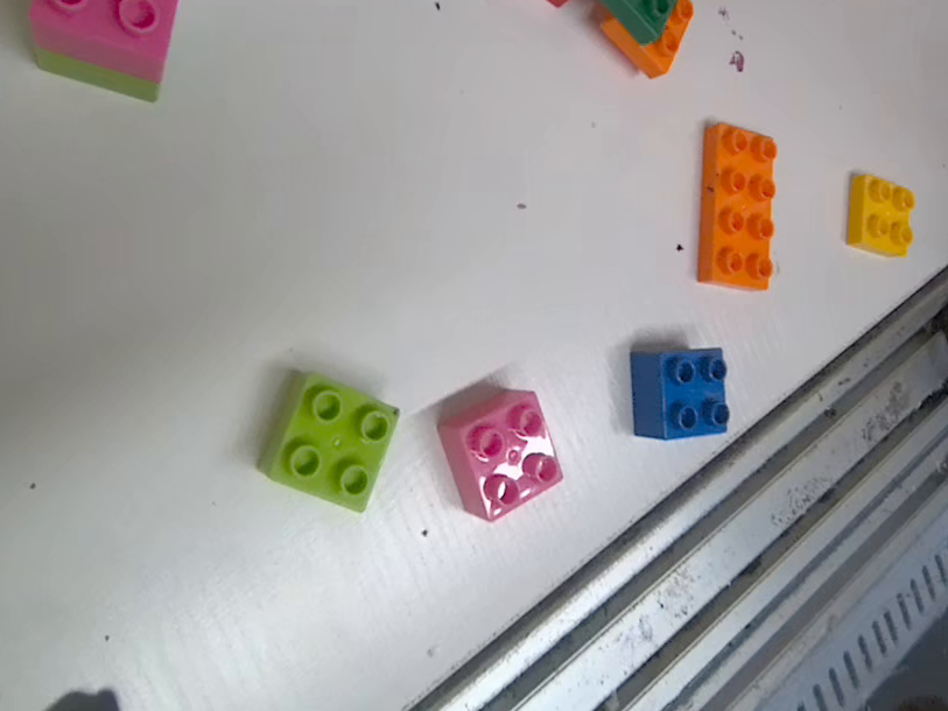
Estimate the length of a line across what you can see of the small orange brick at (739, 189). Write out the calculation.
Real size ≈ 6.2 cm
Endpoints: (735, 286), (743, 130)
Apparent size = √((743 - 735)² + (286 - 130)²) = 156 px
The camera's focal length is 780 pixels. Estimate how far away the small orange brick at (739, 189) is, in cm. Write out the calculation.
Distance from the camera = focal length × real size / apparent size = 780 × 6.2 / 156 = 31.0 cm
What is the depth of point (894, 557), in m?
0.362
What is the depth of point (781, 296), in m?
0.346
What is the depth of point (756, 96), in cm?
34.6
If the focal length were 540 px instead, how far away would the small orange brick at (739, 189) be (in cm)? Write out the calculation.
Distance from the camera = focal length × real size / apparent size = 540 × 6.2 / 156 = 21.5 cm
